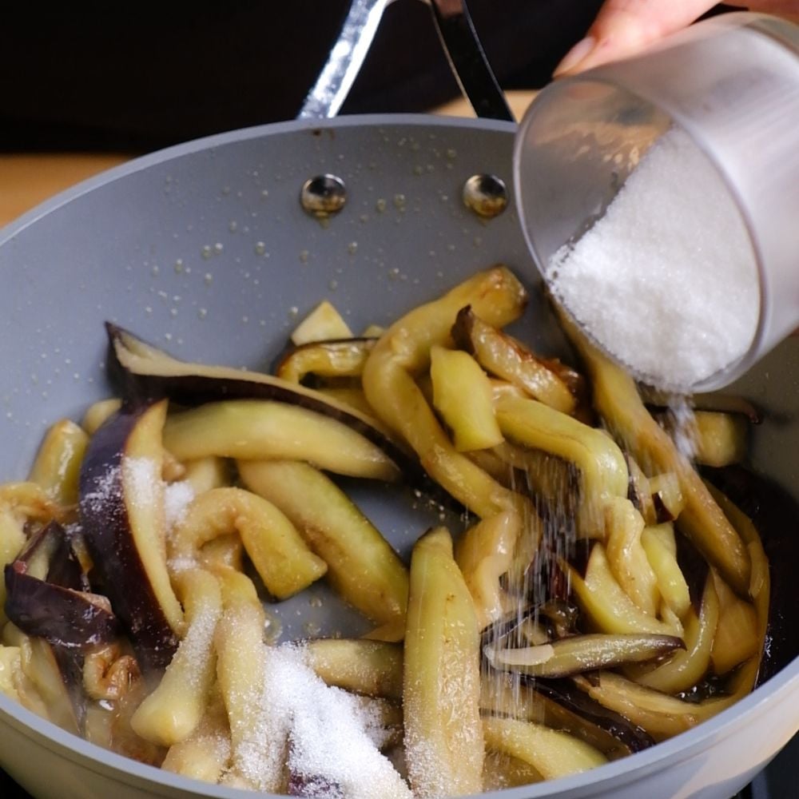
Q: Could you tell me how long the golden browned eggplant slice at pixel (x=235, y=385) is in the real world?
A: about 0.095 metres
